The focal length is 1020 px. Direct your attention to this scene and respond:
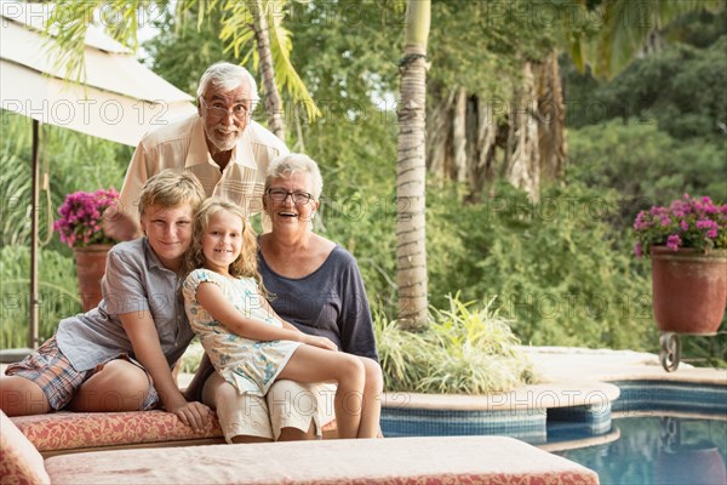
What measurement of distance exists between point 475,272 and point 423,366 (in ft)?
19.1

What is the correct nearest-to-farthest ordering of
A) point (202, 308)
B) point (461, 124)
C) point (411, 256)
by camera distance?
point (202, 308), point (411, 256), point (461, 124)

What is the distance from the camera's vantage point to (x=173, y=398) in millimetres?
3158

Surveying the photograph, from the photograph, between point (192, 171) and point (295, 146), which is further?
point (295, 146)

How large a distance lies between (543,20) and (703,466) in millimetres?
7729

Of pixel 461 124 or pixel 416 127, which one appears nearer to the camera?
pixel 416 127

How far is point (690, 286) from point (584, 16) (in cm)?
622

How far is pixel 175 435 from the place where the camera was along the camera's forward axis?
3.07m

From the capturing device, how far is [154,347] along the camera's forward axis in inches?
125

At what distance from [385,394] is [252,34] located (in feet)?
9.94

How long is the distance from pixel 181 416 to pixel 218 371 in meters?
0.20

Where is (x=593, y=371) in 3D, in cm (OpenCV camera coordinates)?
(177, 100, 784)

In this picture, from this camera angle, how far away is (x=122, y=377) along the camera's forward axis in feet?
10.3

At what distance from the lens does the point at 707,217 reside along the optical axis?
762 cm

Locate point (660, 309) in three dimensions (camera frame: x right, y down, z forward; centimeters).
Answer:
(223, 50, 762)

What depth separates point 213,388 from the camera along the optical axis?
10.6ft

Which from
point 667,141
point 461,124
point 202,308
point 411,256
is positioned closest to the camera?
point 202,308

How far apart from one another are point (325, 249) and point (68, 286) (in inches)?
287

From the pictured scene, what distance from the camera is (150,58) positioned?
11602mm

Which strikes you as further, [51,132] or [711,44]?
[711,44]

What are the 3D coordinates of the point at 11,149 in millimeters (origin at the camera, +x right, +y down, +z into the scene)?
(-3696, -973, 10664)

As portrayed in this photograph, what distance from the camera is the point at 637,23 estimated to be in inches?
542

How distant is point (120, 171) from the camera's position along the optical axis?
10.7 m
